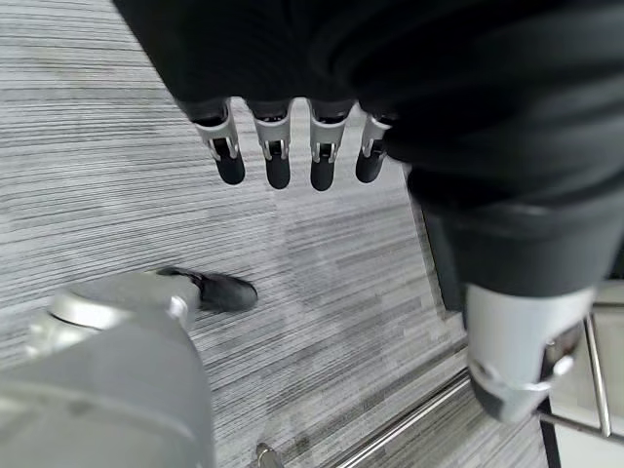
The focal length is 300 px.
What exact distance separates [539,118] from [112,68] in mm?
738

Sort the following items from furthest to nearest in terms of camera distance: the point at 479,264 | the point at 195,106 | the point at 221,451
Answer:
the point at 221,451 → the point at 195,106 → the point at 479,264

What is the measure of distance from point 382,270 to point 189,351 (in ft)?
2.081

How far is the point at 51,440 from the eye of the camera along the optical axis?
13.3 centimetres

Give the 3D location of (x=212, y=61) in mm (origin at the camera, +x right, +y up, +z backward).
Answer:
(-24, 42, -69)

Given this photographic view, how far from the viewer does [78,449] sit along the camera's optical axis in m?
0.136

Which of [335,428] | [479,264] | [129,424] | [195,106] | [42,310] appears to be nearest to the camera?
[479,264]

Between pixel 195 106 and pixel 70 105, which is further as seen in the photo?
pixel 70 105

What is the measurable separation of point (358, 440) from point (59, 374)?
29.36 inches

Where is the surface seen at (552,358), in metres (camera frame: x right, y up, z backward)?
(0.045, -0.021, -0.059)

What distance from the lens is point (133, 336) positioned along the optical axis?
24.3cm

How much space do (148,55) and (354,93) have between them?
0.157ft

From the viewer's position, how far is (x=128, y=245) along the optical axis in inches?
21.89

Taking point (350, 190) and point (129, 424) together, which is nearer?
point (129, 424)

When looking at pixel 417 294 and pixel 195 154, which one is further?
pixel 417 294

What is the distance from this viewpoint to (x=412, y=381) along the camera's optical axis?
85.6 centimetres

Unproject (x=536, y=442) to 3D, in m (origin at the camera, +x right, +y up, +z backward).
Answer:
(0.793, -0.698, -1.115)

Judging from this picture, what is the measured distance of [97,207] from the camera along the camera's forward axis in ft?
1.766

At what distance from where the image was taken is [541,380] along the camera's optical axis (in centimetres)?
6.3

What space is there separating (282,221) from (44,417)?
579 mm

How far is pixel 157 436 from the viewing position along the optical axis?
170 millimetres

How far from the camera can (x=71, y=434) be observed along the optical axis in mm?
141

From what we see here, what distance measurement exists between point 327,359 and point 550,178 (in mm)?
738
